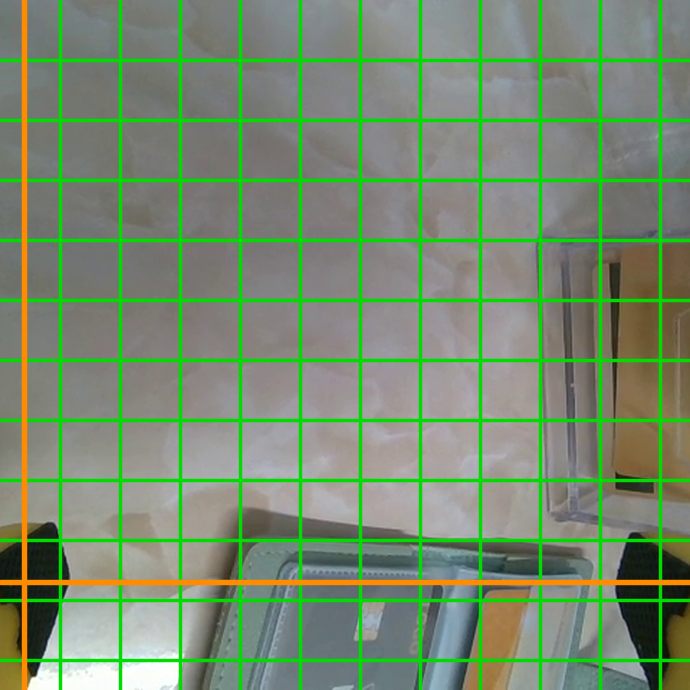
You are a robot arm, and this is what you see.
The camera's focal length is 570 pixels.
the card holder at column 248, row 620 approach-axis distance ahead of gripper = 2.4 cm
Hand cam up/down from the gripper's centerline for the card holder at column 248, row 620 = Down
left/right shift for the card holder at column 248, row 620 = 2.3 cm to the left
